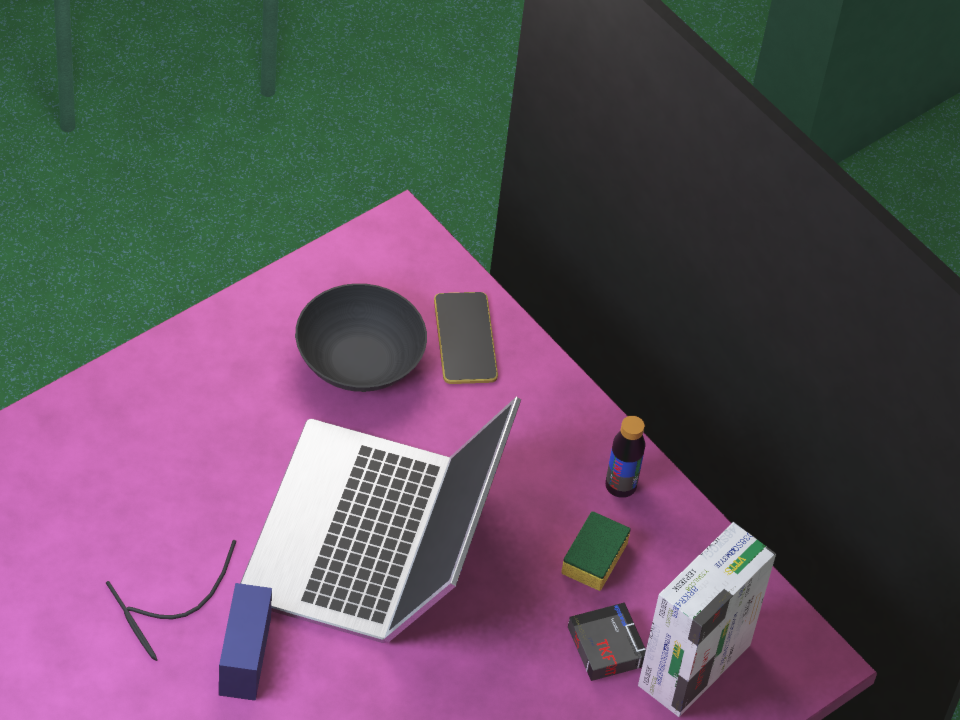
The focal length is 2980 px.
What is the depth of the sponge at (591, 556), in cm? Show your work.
Real size: about 9.5 cm
Opposite edges: (578, 580), (612, 520)
Apparent size = sqrt((612 - 578)^2 + (580 - 520)^2) = 69 px
Distance from the camera = focal length * real size / apparent size = 2980 * 9.5 / 69 = 410.3 cm
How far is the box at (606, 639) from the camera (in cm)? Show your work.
Real size: about 9.0 cm
Opposite edges: (599, 609), (616, 673)
Apparent size = sqrt((616 - 599)^2 + (673 - 609)^2) = 66 px
Distance from the camera = focal length * real size / apparent size = 2980 * 9.0 / 66 = 406.4 cm
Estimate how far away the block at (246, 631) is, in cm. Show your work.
Real size: about 14.3 cm
Opposite edges: (234, 697), (255, 586)
Apparent size = sqrt((255 - 234)^2 + (697 - 586)^2) = 113 px
Distance from the camera = focal length * real size / apparent size = 2980 * 14.3 / 113 = 377.1 cm
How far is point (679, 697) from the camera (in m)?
3.78
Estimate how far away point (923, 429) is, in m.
3.88
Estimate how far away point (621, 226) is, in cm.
427.0
